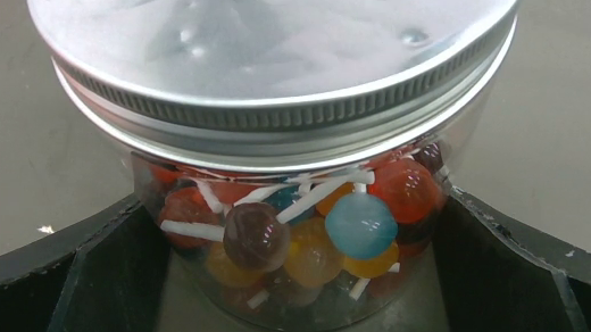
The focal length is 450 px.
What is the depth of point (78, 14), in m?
0.06
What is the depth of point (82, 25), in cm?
6.0
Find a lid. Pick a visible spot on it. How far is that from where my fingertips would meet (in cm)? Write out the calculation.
Where the fingertips would meet: pixel (300, 191), depth ≈ 14.9 cm
Lid: pixel (225, 8), depth ≈ 6.1 cm
Forward = object depth - fingertip depth = 6.1 - 14.9 = -8.8 cm
Right of the fingertips ≈ -1.1 cm
Down from the fingertips ≈ -3.6 cm
Straight-line distance = √(forward² + right² + down²) = √((-8.8)² + (-1.1)² + (-3.6)²) = 9.6 cm
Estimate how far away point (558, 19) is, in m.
0.21
